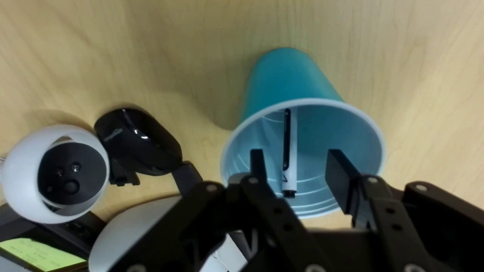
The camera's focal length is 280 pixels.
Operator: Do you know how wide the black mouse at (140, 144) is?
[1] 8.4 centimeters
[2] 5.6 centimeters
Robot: 2
